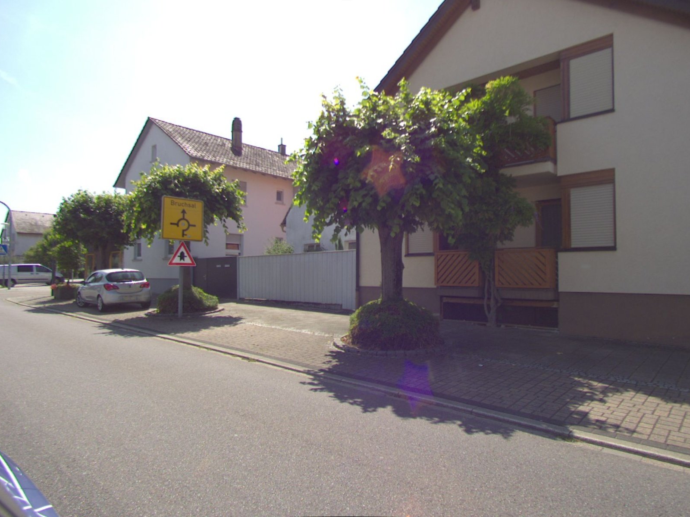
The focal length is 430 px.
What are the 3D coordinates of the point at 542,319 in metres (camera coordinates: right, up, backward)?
(4.97, -1.49, -10.79)

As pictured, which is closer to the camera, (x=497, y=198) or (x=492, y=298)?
(x=497, y=198)

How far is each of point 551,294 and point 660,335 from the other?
2.01 metres

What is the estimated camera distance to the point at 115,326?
39.0 feet

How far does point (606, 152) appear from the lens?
8822 millimetres

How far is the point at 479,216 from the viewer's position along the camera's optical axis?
9.21 meters

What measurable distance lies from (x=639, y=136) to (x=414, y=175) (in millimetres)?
5045

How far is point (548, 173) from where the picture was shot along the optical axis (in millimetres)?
9903

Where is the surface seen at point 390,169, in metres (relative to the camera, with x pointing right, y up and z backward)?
(0.78, 1.46, -7.24)

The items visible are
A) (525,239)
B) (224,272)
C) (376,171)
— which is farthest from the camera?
(224,272)

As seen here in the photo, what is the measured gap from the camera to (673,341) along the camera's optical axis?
800 centimetres

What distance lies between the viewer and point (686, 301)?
26.0ft

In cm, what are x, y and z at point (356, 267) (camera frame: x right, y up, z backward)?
(38, -26, -1342)

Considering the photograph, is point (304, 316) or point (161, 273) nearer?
point (304, 316)

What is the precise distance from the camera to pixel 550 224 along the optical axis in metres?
11.1

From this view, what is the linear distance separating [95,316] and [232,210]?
17.9 feet

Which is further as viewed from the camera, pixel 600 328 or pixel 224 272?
pixel 224 272

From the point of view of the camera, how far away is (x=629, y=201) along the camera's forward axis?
8.55 meters

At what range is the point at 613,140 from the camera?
28.9 ft

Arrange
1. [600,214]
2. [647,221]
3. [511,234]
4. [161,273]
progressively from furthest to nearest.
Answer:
[161,273] → [511,234] → [600,214] → [647,221]

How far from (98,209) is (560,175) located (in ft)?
59.0

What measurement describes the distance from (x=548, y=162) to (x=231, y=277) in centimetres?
1344

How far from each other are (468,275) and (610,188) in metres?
3.50
